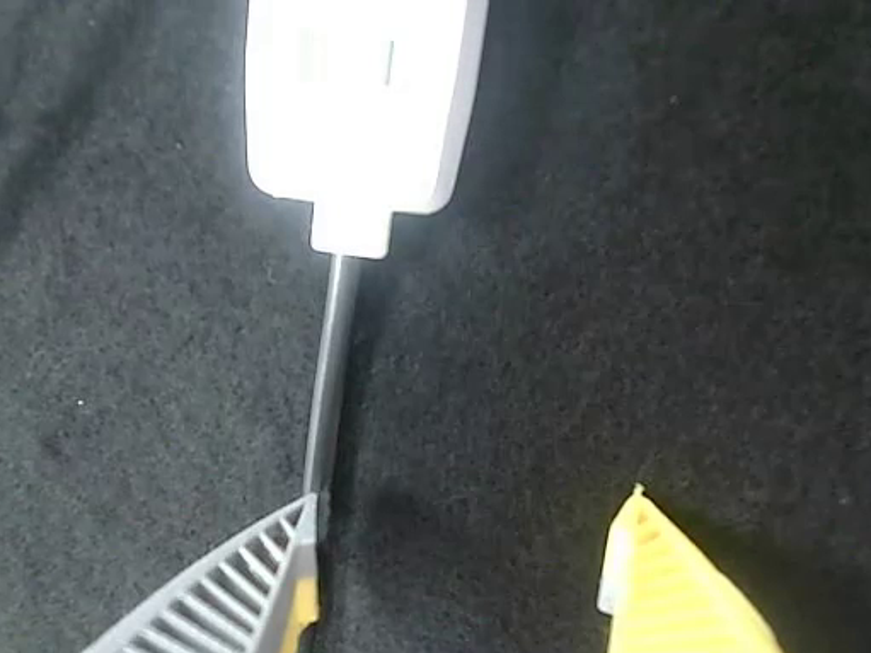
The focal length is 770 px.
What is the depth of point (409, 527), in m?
0.129
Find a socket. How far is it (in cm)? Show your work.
Position in the image: (367, 87)
Opposite edges: (246, 129), (466, 129)
Apparent size = 466 − 246 = 220 px
Real size ≈ 3.1 cm
Distance from the camera = focal length × real size ÷ apparent size = 770 × 3.1 ÷ 220 = 10.8 cm
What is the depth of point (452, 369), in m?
0.123
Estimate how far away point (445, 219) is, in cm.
12.1
